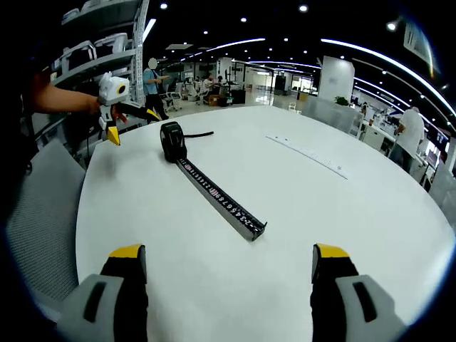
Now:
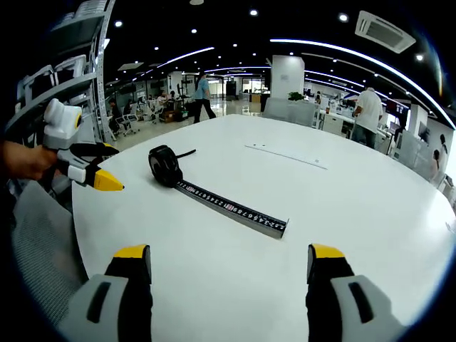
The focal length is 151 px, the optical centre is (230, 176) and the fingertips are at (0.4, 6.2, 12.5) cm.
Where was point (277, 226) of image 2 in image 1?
[252, 226]
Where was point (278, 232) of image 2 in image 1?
[250, 233]
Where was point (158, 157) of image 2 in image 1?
[165, 131]
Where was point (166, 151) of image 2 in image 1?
[173, 127]
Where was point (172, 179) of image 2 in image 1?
[175, 155]
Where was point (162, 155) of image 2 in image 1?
[169, 130]
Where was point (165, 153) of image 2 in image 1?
[172, 129]
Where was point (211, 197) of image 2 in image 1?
[202, 179]
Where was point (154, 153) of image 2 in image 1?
[164, 127]
